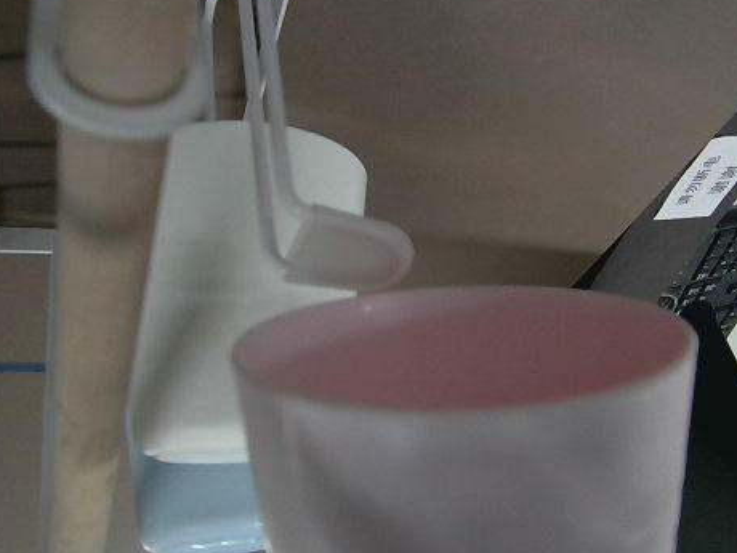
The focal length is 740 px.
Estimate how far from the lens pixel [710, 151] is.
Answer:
Close to 46.7 cm.
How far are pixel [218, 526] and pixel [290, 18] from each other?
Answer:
Looks like 18.4 cm.
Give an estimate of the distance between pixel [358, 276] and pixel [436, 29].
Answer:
approx 18.2 cm
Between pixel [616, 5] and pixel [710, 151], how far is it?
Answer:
About 19.7 cm, straight-line.
